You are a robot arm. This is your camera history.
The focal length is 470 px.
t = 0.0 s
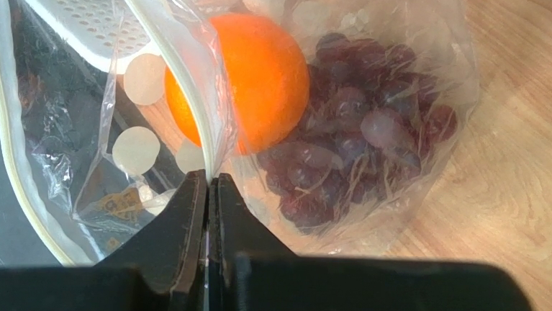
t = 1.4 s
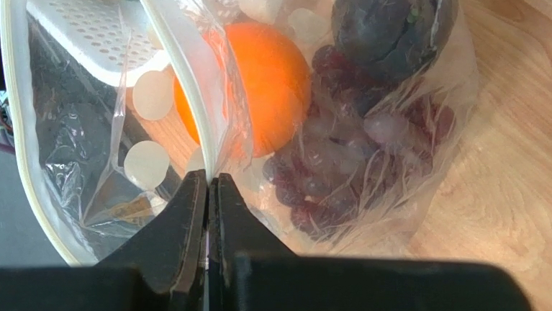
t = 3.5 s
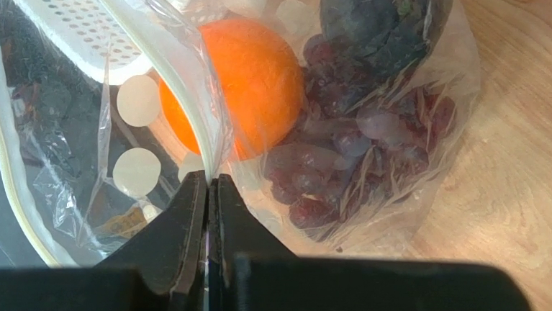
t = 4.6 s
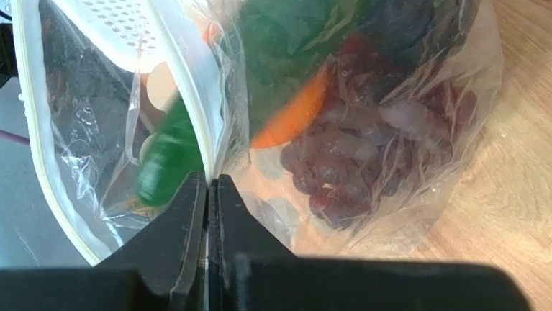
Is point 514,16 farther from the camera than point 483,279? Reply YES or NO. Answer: YES.
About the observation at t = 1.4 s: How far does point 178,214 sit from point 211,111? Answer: Looks like 4.3 centimetres.
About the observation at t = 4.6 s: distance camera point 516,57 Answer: About 27.9 centimetres from the camera.
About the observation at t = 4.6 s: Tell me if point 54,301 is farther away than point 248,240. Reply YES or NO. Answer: NO.
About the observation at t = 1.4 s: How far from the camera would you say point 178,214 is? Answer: Point 178,214 sits about 10.4 centimetres away.
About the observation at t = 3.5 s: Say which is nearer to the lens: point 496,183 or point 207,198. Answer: Point 207,198 is the nearer one.
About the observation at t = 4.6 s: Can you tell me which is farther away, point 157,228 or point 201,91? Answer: Point 201,91 is the more distant one.
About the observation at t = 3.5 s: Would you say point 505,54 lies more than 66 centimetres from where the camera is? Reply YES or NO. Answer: NO.
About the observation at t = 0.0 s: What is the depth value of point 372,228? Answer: Point 372,228 sits about 31.5 centimetres away.
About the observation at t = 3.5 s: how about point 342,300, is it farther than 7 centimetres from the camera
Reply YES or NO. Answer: NO.
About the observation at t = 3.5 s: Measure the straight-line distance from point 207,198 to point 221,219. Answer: Estimated: 1.9 centimetres.
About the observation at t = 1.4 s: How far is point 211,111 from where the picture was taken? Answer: Approximately 13.7 centimetres.
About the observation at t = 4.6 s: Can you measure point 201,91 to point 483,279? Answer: The distance is about 10.4 centimetres.
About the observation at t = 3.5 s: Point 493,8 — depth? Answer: 26.7 centimetres.
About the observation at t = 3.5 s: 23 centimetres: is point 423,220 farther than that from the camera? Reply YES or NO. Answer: YES.
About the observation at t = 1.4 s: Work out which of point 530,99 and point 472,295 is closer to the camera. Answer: I'd say point 472,295.
